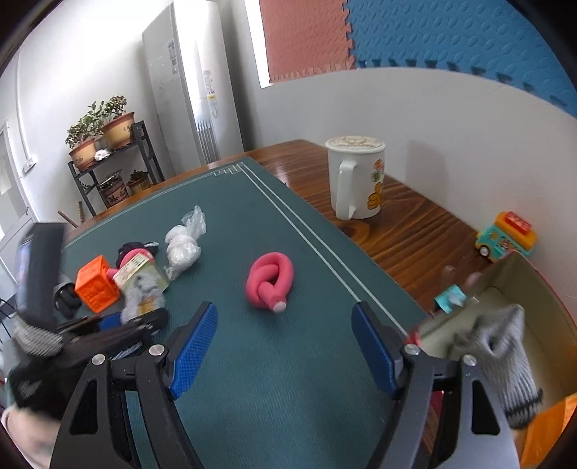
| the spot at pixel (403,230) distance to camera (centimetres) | 26.7 |
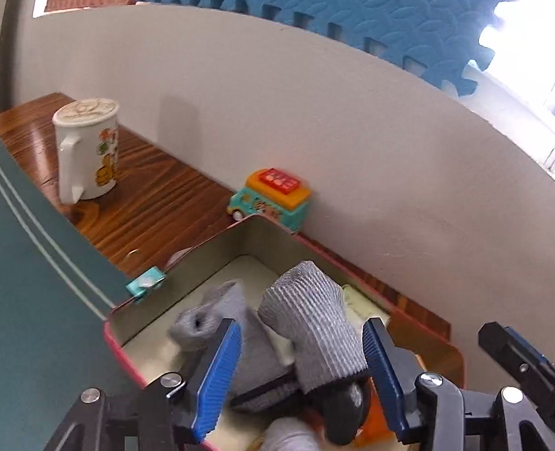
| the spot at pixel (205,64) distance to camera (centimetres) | 31.9 |
